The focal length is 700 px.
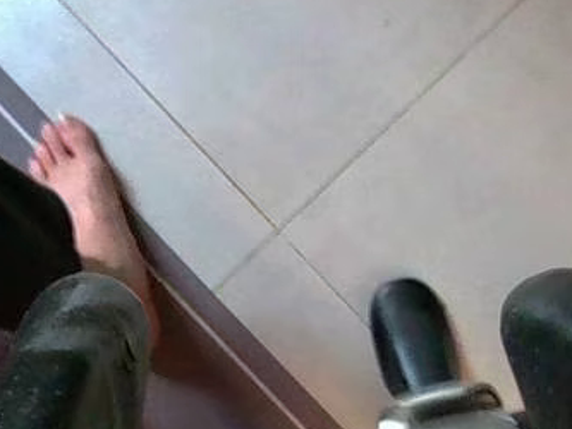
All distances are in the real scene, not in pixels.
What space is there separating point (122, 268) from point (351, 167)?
0.801 feet

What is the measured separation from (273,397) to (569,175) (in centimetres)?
36.5

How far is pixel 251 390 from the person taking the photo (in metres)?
0.698

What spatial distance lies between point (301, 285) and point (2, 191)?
319 mm

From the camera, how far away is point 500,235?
0.677 m

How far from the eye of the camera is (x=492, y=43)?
68.1 centimetres

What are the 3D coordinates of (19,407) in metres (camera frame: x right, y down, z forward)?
(-0.026, 0.019, 0.065)

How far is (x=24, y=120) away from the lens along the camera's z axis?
71.9 cm

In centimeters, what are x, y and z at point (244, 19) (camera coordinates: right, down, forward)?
(-4.0, -19.2, 70.1)

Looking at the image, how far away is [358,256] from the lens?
0.689m

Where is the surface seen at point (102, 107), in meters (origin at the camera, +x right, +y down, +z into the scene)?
(-0.186, -0.109, 0.712)

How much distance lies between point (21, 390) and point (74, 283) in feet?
0.106

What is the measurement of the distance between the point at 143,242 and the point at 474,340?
0.348 m

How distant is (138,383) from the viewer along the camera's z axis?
0.095 m

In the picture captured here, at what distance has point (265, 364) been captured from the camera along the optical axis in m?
0.696

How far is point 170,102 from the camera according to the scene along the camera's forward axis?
2.318 ft

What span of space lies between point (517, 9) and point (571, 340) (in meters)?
0.662

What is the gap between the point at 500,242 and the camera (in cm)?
67.7
